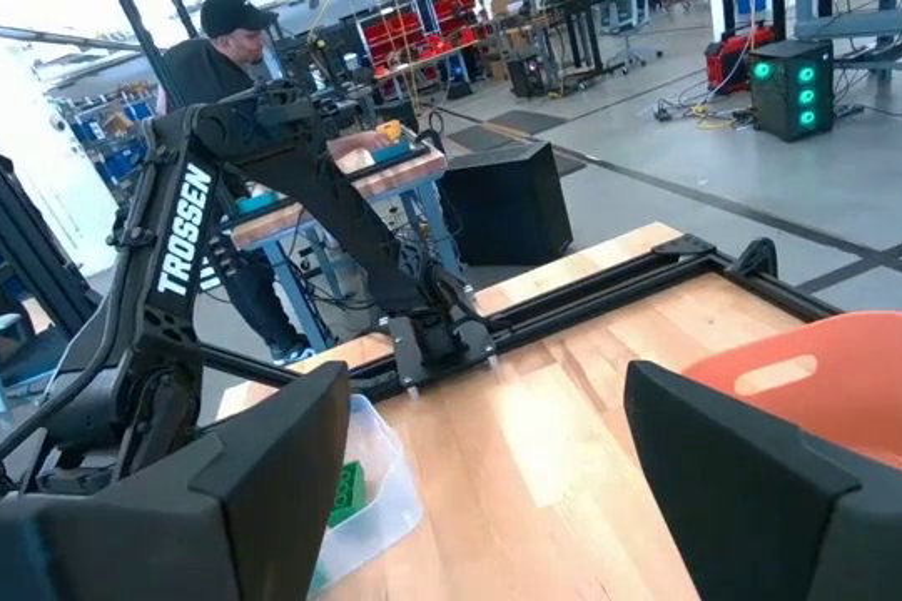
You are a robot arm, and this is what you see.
Quick one: lateral offset from the jaws to the orange bin at pixel (862,376)? I need it in cm.

Right: 28.2 centimetres.

The orange bin at pixel (862,376): how far in front of the fingers, along the direction the hand points? I need it in cm.

Around 23.0 centimetres.

